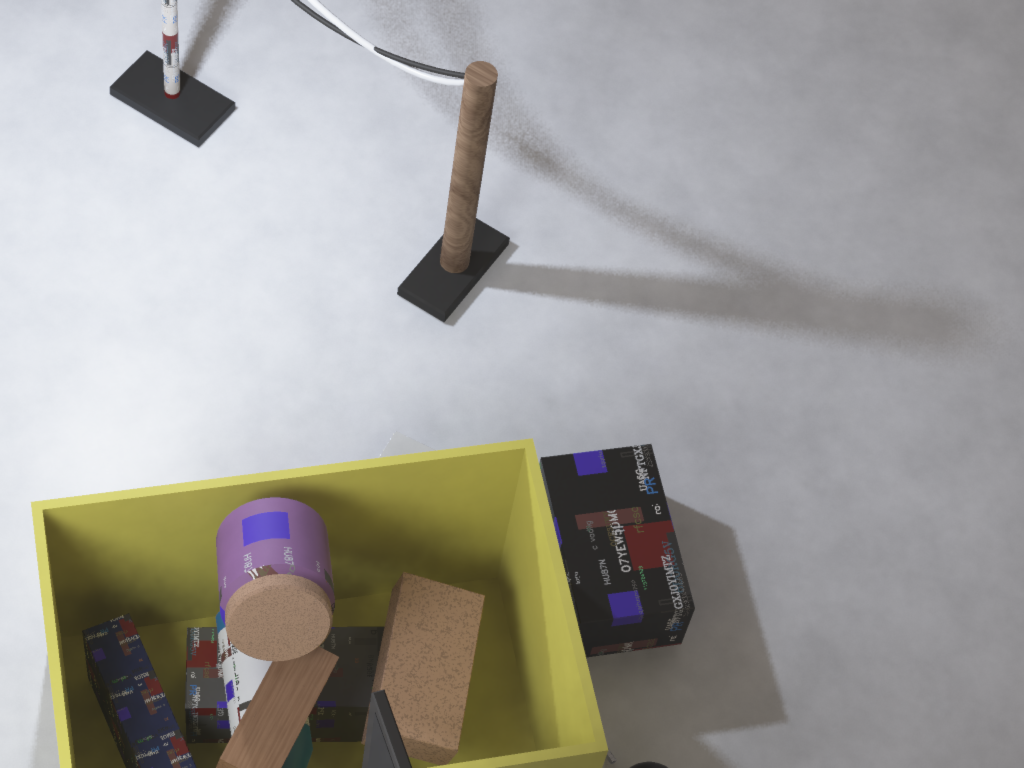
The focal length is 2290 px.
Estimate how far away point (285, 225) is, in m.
2.107
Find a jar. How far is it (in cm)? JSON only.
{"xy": [275, 579], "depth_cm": 163.0}
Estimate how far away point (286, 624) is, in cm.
164.8
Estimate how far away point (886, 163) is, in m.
2.220
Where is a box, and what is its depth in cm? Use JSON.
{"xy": [428, 663], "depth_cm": 176.5}
